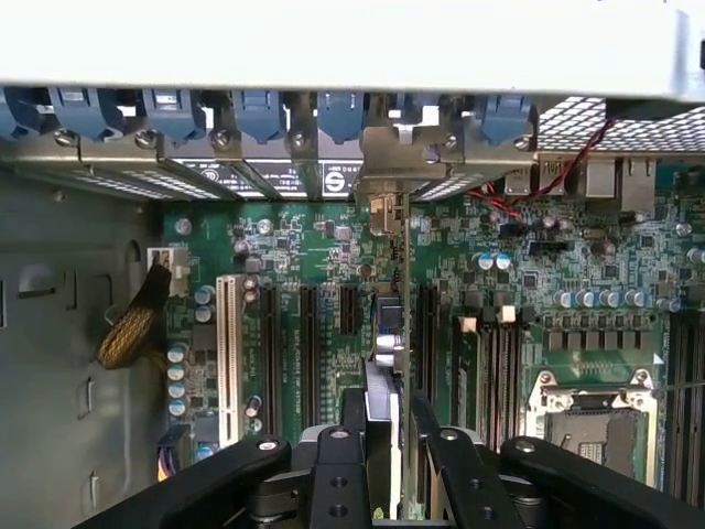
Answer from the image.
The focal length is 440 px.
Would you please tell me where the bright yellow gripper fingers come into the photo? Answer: The gripper is black, and it enters from the bottom.
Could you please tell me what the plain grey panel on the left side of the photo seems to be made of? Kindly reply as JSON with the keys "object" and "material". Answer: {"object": "grey panel", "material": "metal"}
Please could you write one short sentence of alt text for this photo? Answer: A black robotic gripper reaches into an open computer case above its circuit board.
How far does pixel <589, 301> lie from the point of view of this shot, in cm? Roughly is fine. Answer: 23
